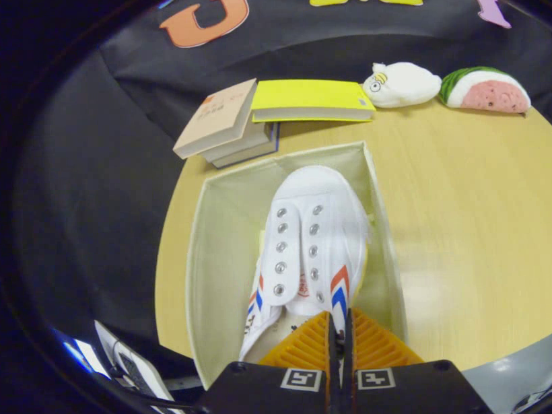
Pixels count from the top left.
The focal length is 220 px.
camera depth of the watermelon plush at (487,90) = 23.8 cm
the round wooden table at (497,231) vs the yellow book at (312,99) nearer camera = the round wooden table
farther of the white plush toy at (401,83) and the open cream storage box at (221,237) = the white plush toy
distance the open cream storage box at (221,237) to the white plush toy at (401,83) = 48.5 cm
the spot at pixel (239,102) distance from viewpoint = 42.8 cm
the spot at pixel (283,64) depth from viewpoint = 54.1 cm
